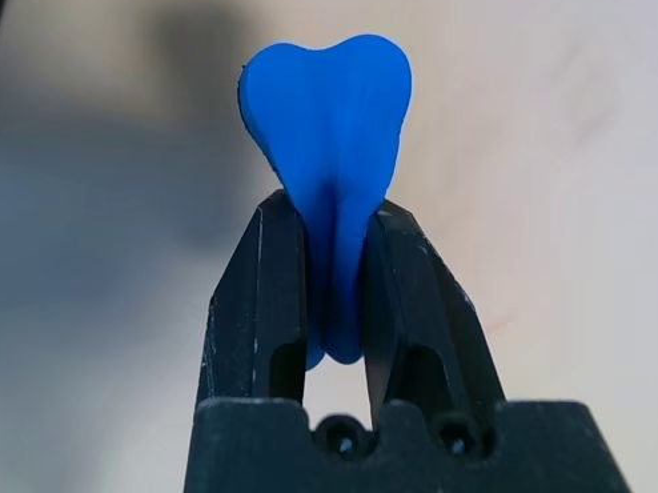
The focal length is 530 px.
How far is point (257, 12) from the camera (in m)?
0.14
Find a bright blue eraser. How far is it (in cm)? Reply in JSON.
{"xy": [330, 127], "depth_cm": 10.1}
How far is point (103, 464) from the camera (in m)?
0.13
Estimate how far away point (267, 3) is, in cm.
14.2
